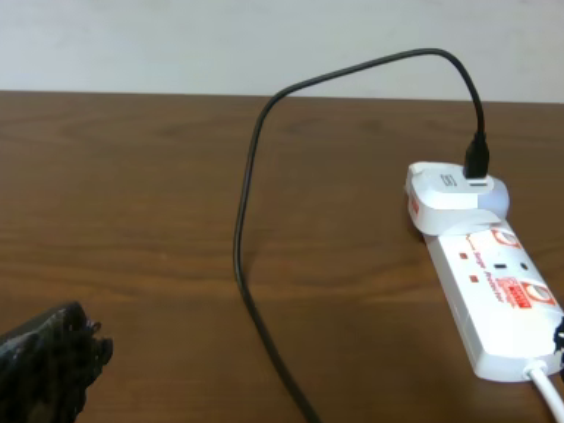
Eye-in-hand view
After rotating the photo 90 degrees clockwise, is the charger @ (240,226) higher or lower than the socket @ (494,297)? Higher.
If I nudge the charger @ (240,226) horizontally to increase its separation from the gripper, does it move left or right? Left.
